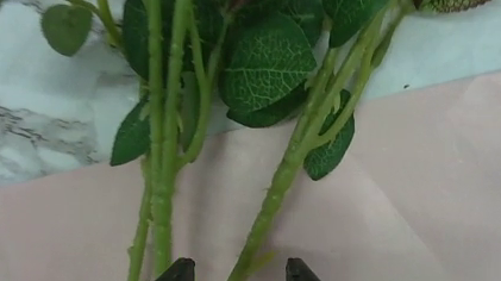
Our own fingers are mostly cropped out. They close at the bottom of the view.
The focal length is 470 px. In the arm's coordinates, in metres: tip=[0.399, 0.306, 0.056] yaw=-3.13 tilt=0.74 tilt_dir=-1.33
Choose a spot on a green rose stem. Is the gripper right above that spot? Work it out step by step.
Green rose stem: pixel (327, 86)
Where the gripper would land: (256, 249)
Gap right in the picture ≈ 0.027 m
Gap up in the picture ≈ 0.059 m
Picture right, in the arm's axes = (cos(yaw), sin(yaw)) = (cos(-3.13), sin(-3.13)) = (-1.000, -0.012)
Picture up, in the arm's axes = (-sin(yaw), cos(yaw)) = (0.012, -1.000)
Move = gap right * picture right + gap up * picture up = 0.027 * (-1.000, -0.012) + 0.059 * (0.012, -1.000) = (-0.026, -0.059) m
Goal = tip + move = (0.399, 0.306) + (-0.026, -0.059) = (0.373, 0.247) m
Distance to move = sqrt((-0.026)^2 + (-0.059)^2) = 0.064 m
Lined up (within 0.02 m)? 0.064 >= 0.02, so no
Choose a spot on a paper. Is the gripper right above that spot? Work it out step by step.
Paper: pixel (470, 222)
Where the gripper would land: (256, 249)
Gap right in the picture ≈ 0.077 m
Gap up in the picture ≈ 0.011 m
Picture right, in the arm's axes = (cos(yaw), sin(yaw)) = (cos(-3.13), sin(-3.13)) = (-1.000, -0.012)
Picture up, in the arm's axes = (-sin(yaw), cos(yaw)) = (0.012, -1.000)
Move = gap right * picture right + gap up * picture up = 0.077 * (-1.000, -0.012) + 0.011 * (0.012, -1.000) = (-0.077, -0.012) m
Goal = tip + move = (0.399, 0.306) + (-0.077, -0.012) = (0.322, 0.294) m
Distance to move = sqrt((-0.077)^2 + (-0.012)^2) = 0.078 m
Lined up (within 0.02 m)? 0.078 >= 0.02, so no
